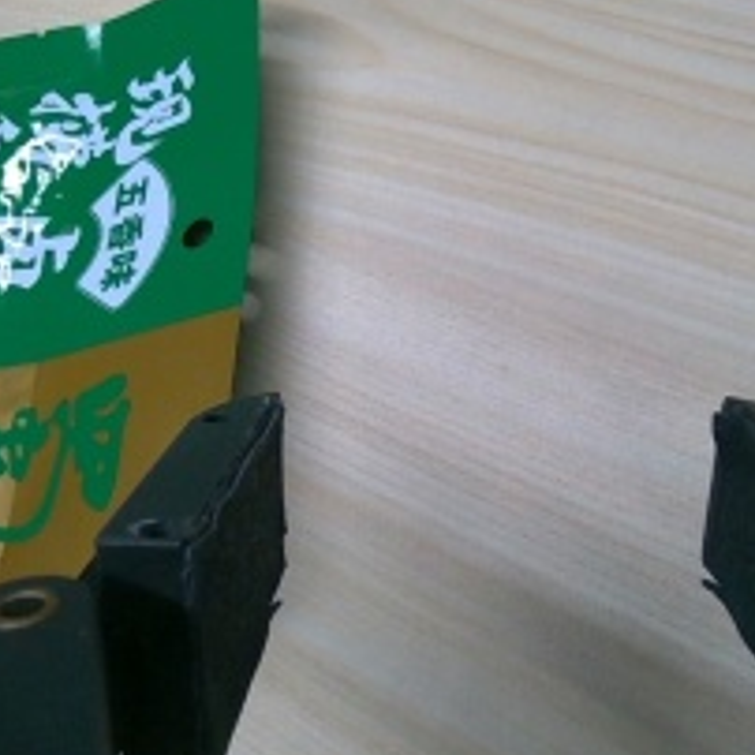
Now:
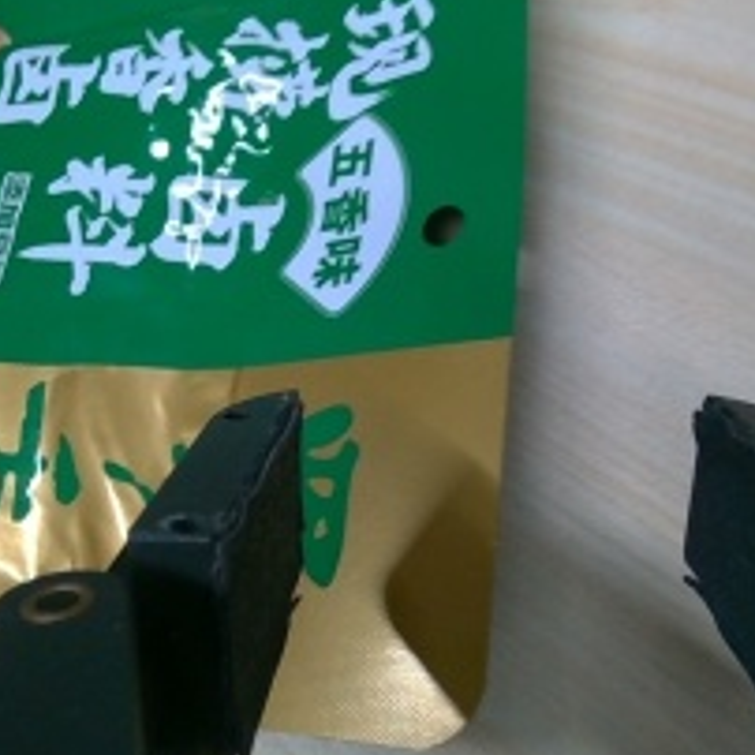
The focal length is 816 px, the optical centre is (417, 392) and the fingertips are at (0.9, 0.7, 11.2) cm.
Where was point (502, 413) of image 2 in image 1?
[232, 362]
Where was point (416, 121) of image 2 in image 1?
[180, 160]
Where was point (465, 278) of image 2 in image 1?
[210, 269]
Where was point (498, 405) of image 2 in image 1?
[229, 356]
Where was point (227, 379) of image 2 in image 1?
[32, 371]
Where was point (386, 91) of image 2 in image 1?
[158, 140]
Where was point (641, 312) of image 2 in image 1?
[359, 285]
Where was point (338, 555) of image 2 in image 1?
[112, 488]
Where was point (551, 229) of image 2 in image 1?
[290, 231]
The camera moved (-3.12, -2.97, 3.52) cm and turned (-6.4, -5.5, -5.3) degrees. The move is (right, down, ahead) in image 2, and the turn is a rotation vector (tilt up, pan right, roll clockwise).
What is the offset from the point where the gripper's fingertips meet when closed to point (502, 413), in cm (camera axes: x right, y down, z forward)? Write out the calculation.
In image 1: (232, 362)
Lens distortion: small
With the camera's turn undone = (232, 362) rotated by (6.4, 5.5, 5.3) degrees = (319, 258)
Disparity in x = 319 - 502 = -183 px
Pixels from centre = 319 - 417 = -98 px
Depth = (focal length * move right - pixels from centre * move ahead) / disparity = (816 * (-3.12) - (-98) * 3.52) / (-183) = (-2545.92 - (-344.96)) / (-183) = -2200.96 / (-183) = 12.0 cm
Right of the camera = (x - centre x) * depth / focal length = (502 - 417) * 12.0 / 816 = 1.2 cm
Down from the camera = (y - centre y) * depth / focal length = (413 - 392) * 12.0 / 816 = 0.3 cm
From the fingertips = (right, down, depth) - fingertips = (1.2, 0.3, 12.0) - (0.9, 0.7, 11.2) = (0.3, -0.4, 0.8) cm
Between the fingers? maybe
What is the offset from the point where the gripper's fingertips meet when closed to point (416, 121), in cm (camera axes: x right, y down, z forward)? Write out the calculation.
In image 1: (180, 160)
Lens distortion: small
With the camera's turn undone = (180, 160) rotated by (6.4, 5.5, 5.3) degrees = (282, 46)
Disparity in x = 282 - 416 = -134 px
Pixels from centre = 282 - 417 = -135 px
Depth = (focal length * move right - pixels from centre * move ahead) / disparity = (816 * (-3.12) - (-135) * 3.52) / (-134) = (-2545.92 - (-475.2)) / (-134) = -2070.72 / (-134) = 15.5 cm
Right of the camera = (x - centre x) * depth / focal length = (416 - 417) * 15.5 / 816 = 0.0 cm
Down from the camera = (y - centre y) * depth / focal length = (121 - 392) * 15.5 / 816 = -5.1 cm
From the fingertips = (right, down, depth) - fingertips = (0.0, -5.1, 15.5) - (0.9, 0.7, 11.2) = (-0.9, -5.8, 4.3) cm
Between the fingers? no
